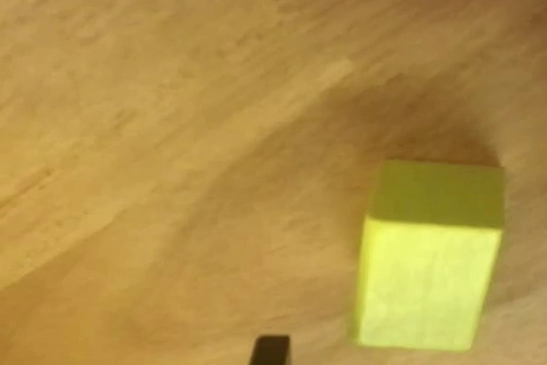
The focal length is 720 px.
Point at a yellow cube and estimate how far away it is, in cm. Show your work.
Pixel: (428, 259)
Edges: (423, 349), (437, 162)
Span in the image = sqrt((437 - 423)^2 + (349 - 162)^2) = 188 px
Real span: about 4.3 cm
Distance = focal length * real span / span in the image = 720 * 4.3 / 188 = 16.5 cm
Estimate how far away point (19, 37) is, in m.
0.151
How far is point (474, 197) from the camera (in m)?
0.158
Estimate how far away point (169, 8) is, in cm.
14.8
